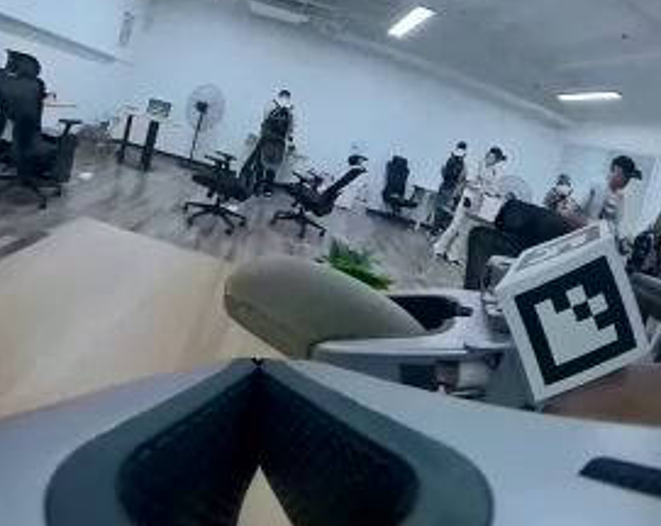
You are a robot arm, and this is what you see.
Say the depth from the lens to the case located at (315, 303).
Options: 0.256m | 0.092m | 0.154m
0.256m
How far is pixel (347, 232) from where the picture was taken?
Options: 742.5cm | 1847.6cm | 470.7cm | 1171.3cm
470.7cm
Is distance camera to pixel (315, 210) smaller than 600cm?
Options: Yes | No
Yes
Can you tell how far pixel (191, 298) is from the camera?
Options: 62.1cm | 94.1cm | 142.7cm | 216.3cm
62.1cm
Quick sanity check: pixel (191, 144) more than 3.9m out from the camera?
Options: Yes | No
Yes
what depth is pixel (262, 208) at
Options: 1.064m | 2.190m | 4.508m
4.508m
